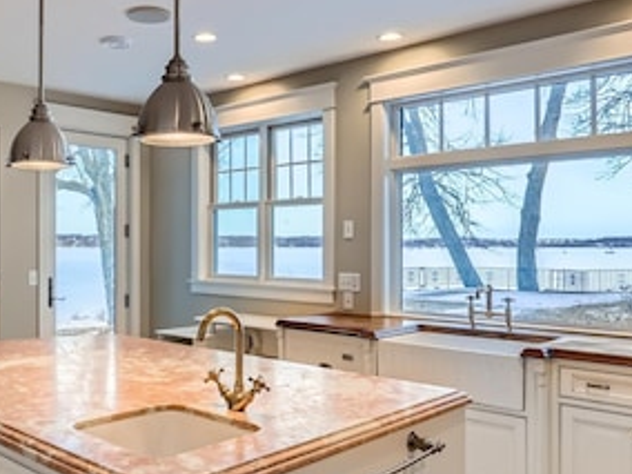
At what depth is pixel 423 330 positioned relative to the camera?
388cm

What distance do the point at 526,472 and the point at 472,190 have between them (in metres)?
1.63

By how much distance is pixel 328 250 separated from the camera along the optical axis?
15.2 feet

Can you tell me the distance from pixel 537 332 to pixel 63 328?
11.0 ft

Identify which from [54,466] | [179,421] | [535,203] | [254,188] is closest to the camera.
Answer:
[54,466]

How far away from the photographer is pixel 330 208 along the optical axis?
15.2 feet

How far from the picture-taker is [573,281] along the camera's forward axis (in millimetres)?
3885

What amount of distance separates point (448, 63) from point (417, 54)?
0.25 meters

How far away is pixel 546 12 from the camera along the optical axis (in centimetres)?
383

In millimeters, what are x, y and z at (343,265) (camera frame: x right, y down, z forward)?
(155, 192, 4576)

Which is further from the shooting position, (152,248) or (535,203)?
(152,248)

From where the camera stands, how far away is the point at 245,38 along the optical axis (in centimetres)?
401

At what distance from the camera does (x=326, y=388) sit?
2.08 meters

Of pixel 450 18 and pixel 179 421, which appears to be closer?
pixel 179 421

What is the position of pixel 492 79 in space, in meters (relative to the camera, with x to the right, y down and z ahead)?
(0.94, -0.87, 3.99)

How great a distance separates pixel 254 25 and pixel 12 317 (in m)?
2.72

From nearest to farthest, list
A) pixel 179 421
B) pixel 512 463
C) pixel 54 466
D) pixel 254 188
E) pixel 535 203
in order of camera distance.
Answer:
1. pixel 54 466
2. pixel 179 421
3. pixel 512 463
4. pixel 535 203
5. pixel 254 188

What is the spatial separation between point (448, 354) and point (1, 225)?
3.16m

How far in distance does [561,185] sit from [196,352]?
7.47ft

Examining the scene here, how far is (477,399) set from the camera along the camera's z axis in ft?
11.2

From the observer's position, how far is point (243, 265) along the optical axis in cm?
519

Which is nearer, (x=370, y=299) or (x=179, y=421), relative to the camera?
(x=179, y=421)

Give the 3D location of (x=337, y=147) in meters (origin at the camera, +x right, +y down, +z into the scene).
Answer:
(0.11, -0.60, 4.62)
